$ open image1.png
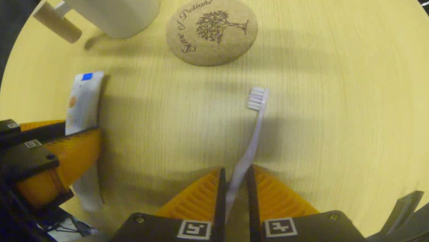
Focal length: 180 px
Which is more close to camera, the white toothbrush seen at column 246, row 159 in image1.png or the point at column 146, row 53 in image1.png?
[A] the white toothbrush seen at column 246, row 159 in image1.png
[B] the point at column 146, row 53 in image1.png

[A] the white toothbrush seen at column 246, row 159 in image1.png

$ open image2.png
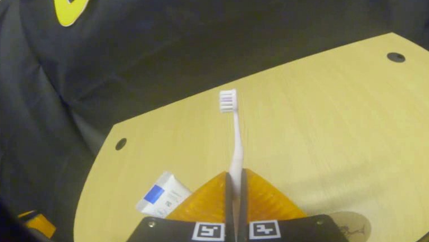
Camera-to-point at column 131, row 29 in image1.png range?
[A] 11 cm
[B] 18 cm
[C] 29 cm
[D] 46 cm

[B] 18 cm

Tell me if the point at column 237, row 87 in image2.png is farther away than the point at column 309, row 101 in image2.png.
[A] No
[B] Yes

[B] Yes

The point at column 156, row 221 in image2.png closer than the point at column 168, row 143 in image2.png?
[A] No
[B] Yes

[B] Yes

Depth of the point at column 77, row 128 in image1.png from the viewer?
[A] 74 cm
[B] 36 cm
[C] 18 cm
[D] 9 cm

[C] 18 cm

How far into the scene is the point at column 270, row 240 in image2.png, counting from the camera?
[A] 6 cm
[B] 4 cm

[A] 6 cm

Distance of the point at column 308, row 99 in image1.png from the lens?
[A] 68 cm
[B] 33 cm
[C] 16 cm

[C] 16 cm

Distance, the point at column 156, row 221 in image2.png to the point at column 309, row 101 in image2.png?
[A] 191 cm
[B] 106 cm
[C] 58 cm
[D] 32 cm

[D] 32 cm

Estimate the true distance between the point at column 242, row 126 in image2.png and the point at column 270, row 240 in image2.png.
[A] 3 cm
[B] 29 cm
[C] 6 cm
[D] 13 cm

[B] 29 cm

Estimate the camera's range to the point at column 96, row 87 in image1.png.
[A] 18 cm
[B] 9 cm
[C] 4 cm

[A] 18 cm

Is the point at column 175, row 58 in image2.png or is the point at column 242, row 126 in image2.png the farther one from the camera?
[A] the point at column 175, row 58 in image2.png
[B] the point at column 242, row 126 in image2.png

[A] the point at column 175, row 58 in image2.png

